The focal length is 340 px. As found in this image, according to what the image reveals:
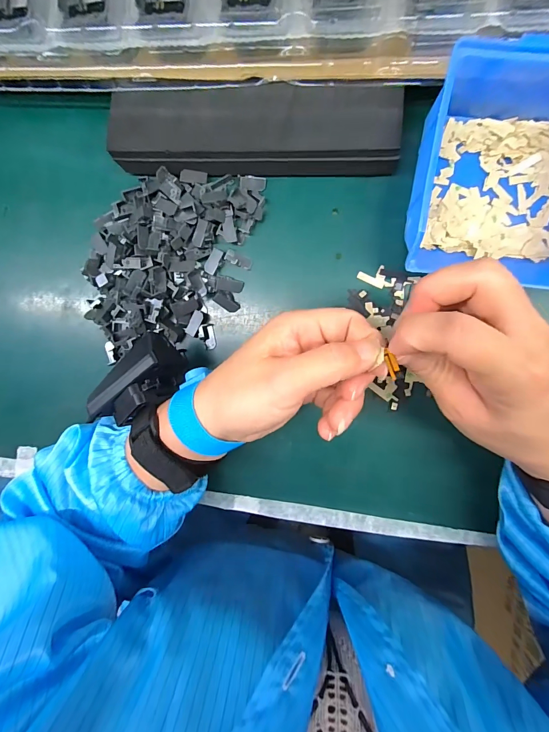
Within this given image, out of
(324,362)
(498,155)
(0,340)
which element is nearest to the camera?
(324,362)

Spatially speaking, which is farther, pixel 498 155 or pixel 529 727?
pixel 498 155

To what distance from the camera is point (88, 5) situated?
0.207 m

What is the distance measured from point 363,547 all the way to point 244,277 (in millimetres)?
331

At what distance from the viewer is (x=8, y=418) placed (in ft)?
1.024

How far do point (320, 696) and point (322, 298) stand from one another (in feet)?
0.802

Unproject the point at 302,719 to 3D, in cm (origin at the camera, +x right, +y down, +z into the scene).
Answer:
(1.3, 16.6, 17.8)

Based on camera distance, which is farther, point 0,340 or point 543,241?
point 0,340

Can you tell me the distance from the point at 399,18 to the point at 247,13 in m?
0.097

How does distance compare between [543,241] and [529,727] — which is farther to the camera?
[543,241]

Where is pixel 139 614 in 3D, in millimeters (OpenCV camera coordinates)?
(-82, 147, 216)

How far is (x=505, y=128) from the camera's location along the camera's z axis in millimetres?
236

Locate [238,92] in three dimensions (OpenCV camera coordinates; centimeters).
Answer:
(-2.7, -20.4, 23.1)

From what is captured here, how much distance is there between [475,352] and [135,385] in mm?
190

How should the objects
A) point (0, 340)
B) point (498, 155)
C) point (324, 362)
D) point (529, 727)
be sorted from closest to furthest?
point (324, 362) < point (529, 727) < point (498, 155) < point (0, 340)

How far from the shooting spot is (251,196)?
260mm

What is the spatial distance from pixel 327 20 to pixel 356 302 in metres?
0.186

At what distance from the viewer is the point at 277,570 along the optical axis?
0.276 metres

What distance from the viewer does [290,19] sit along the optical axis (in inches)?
7.81

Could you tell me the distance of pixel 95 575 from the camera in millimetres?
223

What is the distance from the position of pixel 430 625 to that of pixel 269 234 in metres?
0.294

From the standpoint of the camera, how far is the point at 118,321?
0.946 feet

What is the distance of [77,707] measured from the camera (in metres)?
0.164
